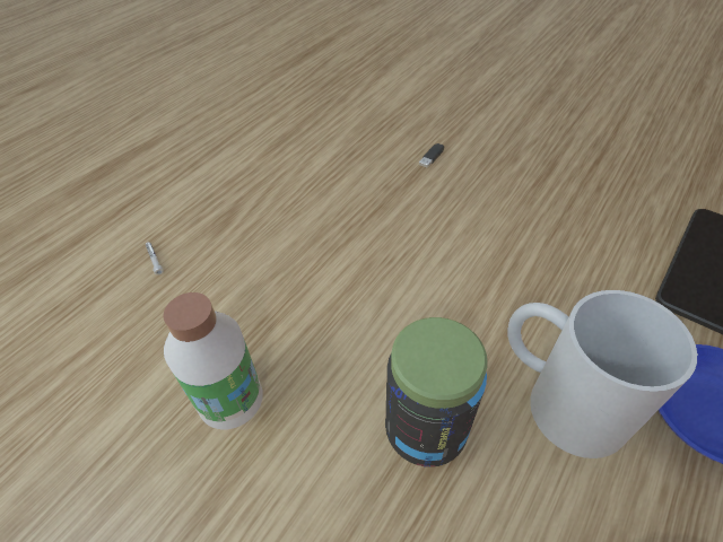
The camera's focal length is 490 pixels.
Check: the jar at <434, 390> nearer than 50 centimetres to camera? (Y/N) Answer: Y.
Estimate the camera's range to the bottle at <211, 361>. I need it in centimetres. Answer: The bottle at <211, 361> lies at roughly 32.2 centimetres from the camera.
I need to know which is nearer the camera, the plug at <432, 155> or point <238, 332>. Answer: The plug at <432, 155> and point <238, 332> differ in depth, and the closer of them is point <238, 332>.
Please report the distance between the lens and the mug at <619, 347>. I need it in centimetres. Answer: The mug at <619, 347> lies at roughly 36.8 centimetres from the camera.
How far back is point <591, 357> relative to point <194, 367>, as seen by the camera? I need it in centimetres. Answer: How much farther point <591, 357> is than point <194, 367> from the camera: 7.1 centimetres.
